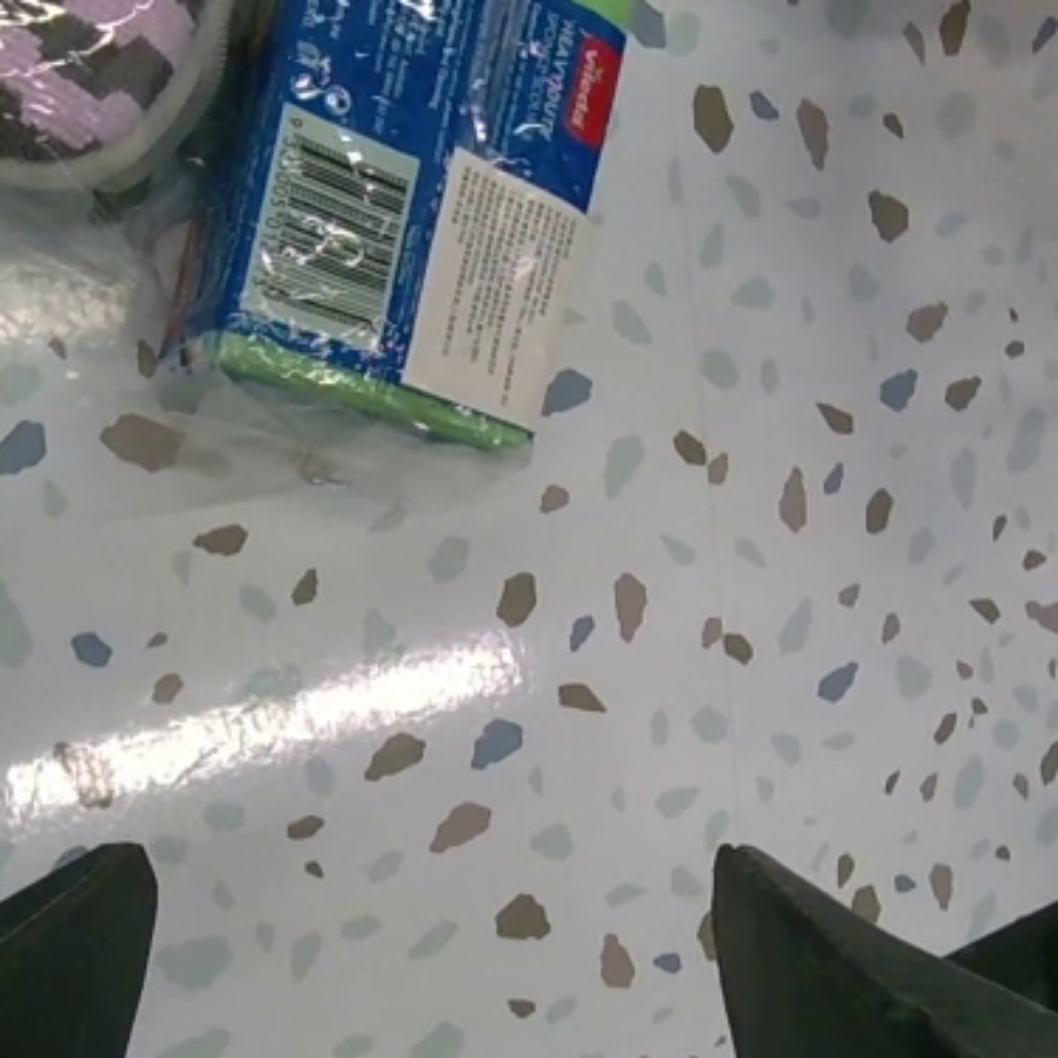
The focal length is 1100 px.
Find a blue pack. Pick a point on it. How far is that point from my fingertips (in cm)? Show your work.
Where the fingertips would meet: pixel (428, 865), depth ≈ 14.8 cm
Blue pack: pixel (387, 238), depth ≈ 21.8 cm
Ahead = object depth - fingertip depth = 21.8 - 14.8 = 7.0 cm
Right of the fingertips ≈ -1.2 cm
Down from the fingertips ≈ -11.3 cm
Distance = √(ahead² + right² + down²) = √(7.0² + (-1.2)² + (-11.3)²) = 13.3 cm
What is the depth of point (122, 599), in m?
0.27
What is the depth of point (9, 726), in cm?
25.9
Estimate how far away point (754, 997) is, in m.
0.12
